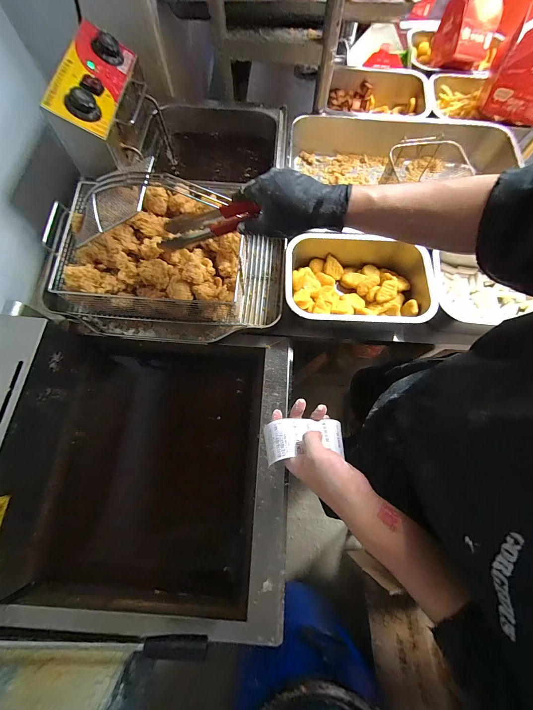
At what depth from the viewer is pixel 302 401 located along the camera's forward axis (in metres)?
0.396

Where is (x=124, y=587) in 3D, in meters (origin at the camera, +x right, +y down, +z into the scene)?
(-0.278, 0.456, 0.550)

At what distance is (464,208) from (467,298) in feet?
1.535

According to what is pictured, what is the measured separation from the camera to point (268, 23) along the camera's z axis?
0.658 metres

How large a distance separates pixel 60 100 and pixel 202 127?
0.324 meters

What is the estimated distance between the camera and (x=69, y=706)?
36.3 centimetres

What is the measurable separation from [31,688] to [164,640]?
0.593 feet

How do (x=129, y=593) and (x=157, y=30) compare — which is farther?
(x=157, y=30)

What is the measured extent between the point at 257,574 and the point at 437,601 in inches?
12.17

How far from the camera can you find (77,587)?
1.743ft

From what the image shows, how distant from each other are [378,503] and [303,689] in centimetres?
60.7

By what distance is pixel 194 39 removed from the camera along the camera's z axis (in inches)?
33.66

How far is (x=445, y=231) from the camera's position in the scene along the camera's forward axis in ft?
1.078

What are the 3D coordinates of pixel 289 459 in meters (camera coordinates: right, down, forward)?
(0.028, 0.132, 0.353)

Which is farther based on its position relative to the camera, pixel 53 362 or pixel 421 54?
pixel 421 54

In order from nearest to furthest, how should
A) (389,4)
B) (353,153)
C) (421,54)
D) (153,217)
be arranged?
(153,217)
(389,4)
(353,153)
(421,54)

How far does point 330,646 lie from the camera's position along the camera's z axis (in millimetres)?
748

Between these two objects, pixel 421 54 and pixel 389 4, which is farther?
pixel 421 54

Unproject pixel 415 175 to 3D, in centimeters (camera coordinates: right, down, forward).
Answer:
(44.1, -53.4, 83.4)

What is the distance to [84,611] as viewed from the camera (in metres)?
0.471

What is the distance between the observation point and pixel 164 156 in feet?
2.388

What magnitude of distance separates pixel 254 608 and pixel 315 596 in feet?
2.523

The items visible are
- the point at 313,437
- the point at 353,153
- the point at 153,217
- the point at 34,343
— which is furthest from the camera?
the point at 353,153
